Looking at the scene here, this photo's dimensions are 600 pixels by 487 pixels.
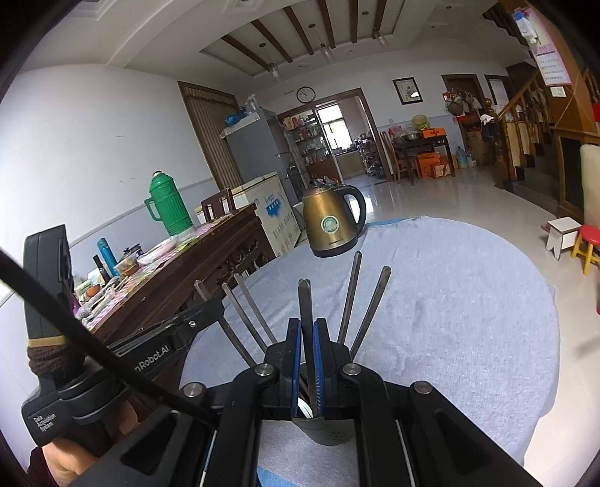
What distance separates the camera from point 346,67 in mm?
3153

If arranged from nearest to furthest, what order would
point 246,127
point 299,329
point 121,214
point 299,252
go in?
point 299,329 → point 299,252 → point 121,214 → point 246,127

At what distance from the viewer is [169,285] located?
536 mm

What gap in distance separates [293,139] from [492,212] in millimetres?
3530

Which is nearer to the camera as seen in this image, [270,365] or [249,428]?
[249,428]

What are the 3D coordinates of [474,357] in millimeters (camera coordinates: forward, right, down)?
(241, 245, 134)

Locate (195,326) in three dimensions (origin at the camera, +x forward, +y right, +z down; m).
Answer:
(0.139, -0.072, 0.042)

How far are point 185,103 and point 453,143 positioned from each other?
457.6cm

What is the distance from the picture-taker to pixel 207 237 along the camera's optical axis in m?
0.71

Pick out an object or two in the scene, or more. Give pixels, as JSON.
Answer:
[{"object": "dark knitted cuff", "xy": [53, 360]}]

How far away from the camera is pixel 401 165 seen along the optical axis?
3.77 metres

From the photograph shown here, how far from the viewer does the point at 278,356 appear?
0.09 meters

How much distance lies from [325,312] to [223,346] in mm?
248

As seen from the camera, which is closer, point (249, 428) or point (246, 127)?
point (249, 428)

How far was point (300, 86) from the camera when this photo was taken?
3529 millimetres

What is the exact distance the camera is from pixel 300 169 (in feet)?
11.59

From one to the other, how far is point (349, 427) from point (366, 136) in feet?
15.95

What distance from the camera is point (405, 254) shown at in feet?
1.81
